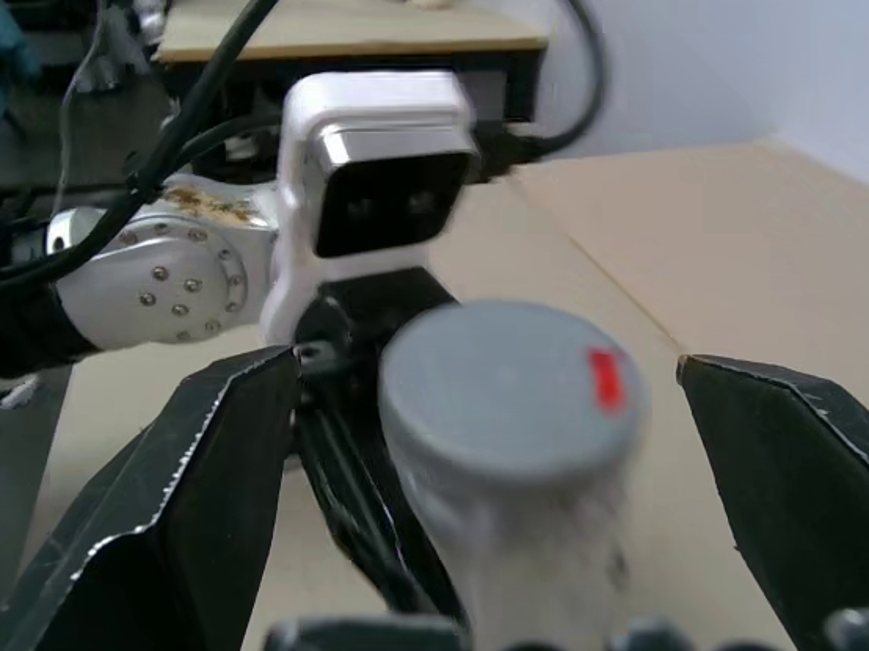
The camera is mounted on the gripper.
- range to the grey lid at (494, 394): 10 centimetres
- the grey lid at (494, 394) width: 4 centimetres
